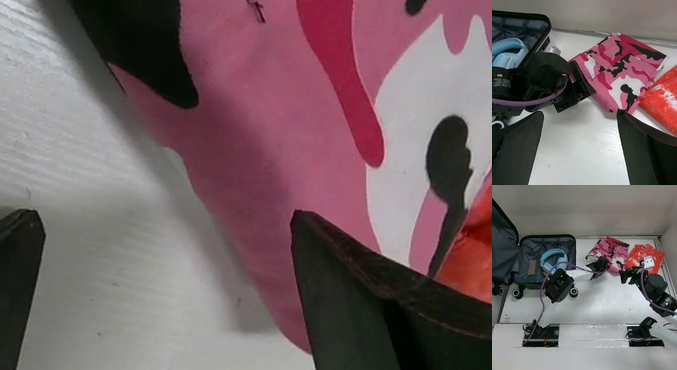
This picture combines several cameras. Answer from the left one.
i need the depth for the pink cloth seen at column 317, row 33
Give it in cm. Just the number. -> 16.2
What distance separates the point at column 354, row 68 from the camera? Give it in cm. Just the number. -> 17.5
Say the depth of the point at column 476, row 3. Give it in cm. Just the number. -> 21.1
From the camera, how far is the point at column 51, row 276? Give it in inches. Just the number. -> 6.2
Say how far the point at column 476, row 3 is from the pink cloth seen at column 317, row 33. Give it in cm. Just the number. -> 8.6
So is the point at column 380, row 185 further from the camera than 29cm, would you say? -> no
